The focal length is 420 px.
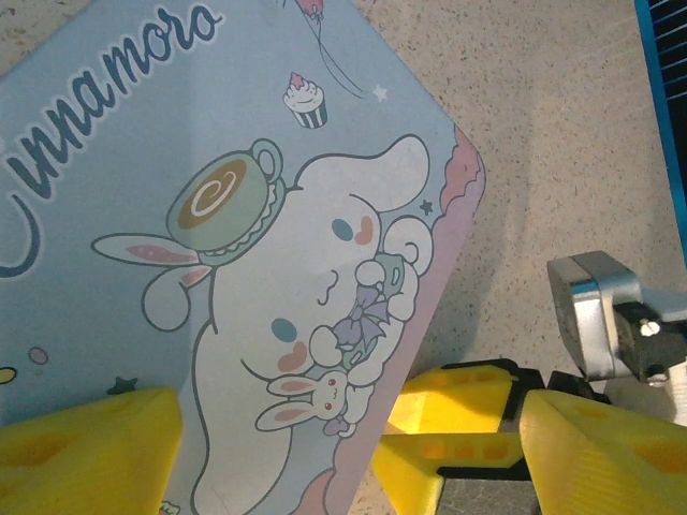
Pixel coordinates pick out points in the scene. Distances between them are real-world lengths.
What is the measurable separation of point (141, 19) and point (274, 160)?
4.6 cm

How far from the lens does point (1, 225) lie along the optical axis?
0.08m

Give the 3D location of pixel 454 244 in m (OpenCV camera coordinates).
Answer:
(0.038, -0.004, 0.142)

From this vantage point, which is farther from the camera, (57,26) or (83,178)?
(57,26)

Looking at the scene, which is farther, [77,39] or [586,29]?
[586,29]

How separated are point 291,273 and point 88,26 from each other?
75 mm

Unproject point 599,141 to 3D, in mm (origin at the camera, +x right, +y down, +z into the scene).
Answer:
(236, -107, 381)

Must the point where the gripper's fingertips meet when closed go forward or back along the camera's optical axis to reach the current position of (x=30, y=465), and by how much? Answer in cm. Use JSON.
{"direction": "back", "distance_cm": 2.7}

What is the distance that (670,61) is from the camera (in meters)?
0.49

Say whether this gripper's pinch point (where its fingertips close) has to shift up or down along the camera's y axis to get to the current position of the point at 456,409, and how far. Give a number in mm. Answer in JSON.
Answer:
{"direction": "down", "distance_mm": 40}

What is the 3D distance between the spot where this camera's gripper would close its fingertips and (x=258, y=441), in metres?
0.03

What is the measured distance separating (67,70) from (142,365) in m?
0.07

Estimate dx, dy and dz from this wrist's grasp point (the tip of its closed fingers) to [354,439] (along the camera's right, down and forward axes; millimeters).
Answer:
(2, 18, 25)

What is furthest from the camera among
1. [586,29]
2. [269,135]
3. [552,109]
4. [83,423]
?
[586,29]

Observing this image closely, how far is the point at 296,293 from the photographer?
0.389 ft

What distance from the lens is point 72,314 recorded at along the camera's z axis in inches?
3.56

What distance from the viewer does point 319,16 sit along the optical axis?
0.421ft

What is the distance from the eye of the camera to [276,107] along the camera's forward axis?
11.8 cm

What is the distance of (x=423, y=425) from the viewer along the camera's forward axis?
0.688 feet

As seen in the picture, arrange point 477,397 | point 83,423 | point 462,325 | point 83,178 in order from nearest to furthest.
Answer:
1. point 83,423
2. point 83,178
3. point 477,397
4. point 462,325

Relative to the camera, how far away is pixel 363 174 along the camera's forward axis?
0.13m

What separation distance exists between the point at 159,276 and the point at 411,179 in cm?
8.5

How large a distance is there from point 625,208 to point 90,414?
0.46 metres

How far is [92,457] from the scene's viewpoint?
63 millimetres

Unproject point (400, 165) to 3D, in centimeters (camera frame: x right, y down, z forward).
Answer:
(1.9, -3.1, 14.0)

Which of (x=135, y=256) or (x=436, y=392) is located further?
(x=436, y=392)

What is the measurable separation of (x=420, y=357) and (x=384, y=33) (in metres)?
0.19
